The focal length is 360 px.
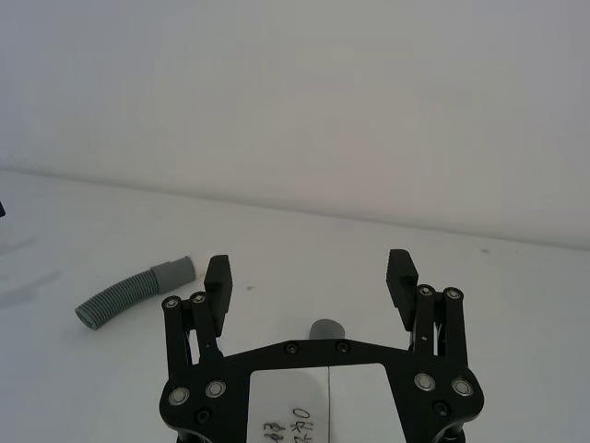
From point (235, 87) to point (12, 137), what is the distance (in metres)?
0.368

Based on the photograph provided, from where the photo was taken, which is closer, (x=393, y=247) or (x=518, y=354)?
(x=518, y=354)

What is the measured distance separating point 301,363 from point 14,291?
1.155 feet

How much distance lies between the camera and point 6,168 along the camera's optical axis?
0.543 metres

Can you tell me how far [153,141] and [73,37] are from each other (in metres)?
0.148

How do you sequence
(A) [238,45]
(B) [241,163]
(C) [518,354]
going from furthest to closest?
(B) [241,163]
(A) [238,45]
(C) [518,354]

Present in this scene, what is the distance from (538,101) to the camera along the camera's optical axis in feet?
1.163

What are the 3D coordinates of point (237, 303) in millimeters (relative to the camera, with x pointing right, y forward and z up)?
(-56, 339, -77)

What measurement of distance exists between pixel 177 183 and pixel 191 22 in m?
0.217

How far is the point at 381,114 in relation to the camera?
40.3 centimetres

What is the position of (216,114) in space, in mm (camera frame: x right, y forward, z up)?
(-101, 455, 134)

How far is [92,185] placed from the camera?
52.9 centimetres

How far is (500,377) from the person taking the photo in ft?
0.924

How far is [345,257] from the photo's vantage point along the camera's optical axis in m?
0.402

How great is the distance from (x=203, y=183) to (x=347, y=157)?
210 millimetres

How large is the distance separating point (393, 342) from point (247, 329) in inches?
4.92

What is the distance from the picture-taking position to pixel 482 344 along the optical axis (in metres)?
0.307

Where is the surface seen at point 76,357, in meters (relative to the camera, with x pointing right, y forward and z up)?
(-0.174, 0.283, -0.108)

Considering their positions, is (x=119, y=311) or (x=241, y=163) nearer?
(x=119, y=311)

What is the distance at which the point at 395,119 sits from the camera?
1.317 feet

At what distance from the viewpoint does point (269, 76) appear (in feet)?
1.347

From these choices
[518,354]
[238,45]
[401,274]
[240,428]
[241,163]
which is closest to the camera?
[240,428]

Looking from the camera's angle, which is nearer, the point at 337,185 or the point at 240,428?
the point at 240,428
